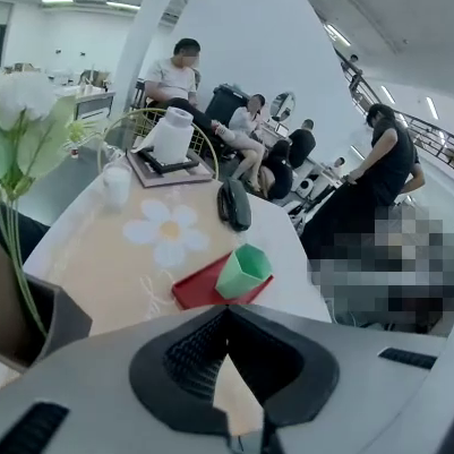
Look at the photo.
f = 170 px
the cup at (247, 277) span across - 6.0 centimetres
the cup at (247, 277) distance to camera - 24.3 centimetres
